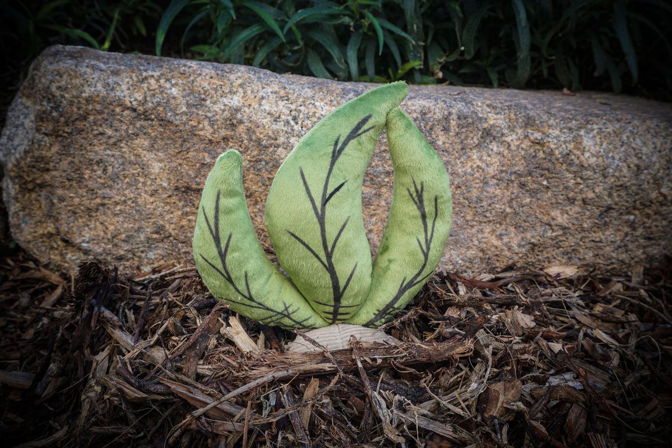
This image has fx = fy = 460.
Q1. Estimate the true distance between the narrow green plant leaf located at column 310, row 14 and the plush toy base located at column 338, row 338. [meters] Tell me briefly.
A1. Roughly 0.457 metres.

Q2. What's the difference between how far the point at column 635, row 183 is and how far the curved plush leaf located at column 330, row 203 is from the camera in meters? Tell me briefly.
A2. The point at column 635, row 183 is farther by 0.202 metres.

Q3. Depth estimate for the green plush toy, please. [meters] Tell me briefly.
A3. 0.383 metres from the camera.

